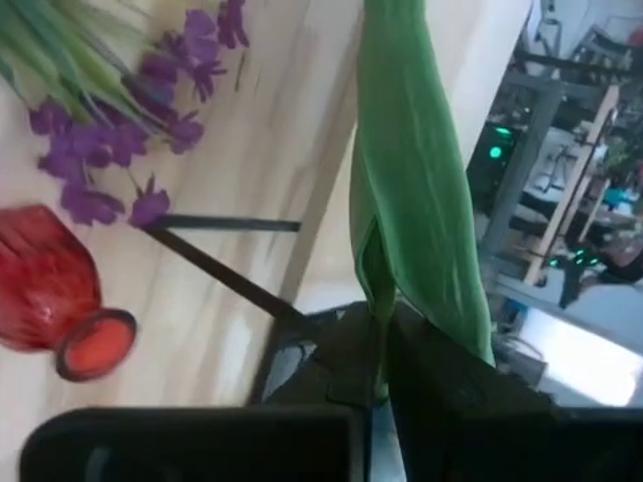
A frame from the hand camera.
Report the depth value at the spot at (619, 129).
2.68 m
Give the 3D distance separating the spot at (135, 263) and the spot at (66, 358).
0.14 m
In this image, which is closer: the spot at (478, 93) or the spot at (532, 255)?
the spot at (478, 93)
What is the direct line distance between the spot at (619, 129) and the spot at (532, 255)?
0.97 m
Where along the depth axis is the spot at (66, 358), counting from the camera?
0.19 m
